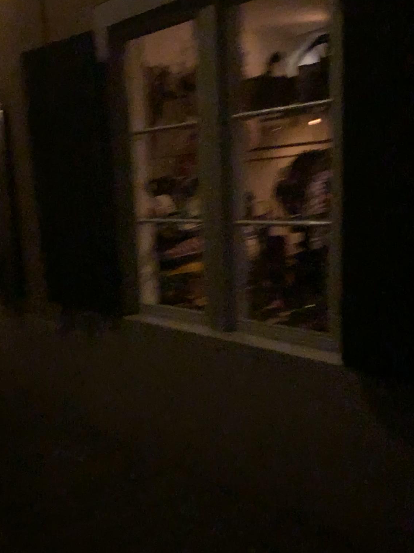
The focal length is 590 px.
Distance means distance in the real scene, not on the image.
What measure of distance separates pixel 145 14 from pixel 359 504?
245 centimetres

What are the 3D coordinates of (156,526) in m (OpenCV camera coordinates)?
(-0.23, 1.12, 2.62)

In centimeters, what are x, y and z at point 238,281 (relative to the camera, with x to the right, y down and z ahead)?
(15, 2, 277)

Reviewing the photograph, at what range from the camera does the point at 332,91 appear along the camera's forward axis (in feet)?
7.46

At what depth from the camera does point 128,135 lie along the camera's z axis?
3.14 m

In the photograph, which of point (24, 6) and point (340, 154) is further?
point (24, 6)

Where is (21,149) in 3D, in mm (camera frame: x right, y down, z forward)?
(-1292, -888, 4053)

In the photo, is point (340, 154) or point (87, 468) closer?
point (340, 154)

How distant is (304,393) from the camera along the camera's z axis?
2.49m

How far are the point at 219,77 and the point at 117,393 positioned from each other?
1.87 meters

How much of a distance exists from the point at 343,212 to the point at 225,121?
2.64ft

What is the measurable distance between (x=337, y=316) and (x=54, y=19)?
94.7 inches

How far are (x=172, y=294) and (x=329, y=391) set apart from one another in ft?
4.35

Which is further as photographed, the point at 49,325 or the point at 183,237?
the point at 49,325

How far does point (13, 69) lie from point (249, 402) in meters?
2.78

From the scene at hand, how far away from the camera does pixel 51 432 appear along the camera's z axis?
12.1 feet

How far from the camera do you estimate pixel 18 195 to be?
4.27 m

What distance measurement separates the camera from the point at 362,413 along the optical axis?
2.30 metres

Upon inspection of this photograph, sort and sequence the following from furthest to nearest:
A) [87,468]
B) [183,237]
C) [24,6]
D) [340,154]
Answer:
[24,6] → [183,237] → [87,468] → [340,154]

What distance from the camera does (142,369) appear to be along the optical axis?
128 inches

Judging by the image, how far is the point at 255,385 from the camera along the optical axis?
269 centimetres

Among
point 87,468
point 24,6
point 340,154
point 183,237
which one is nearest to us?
point 340,154

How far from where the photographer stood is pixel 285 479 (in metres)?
2.63
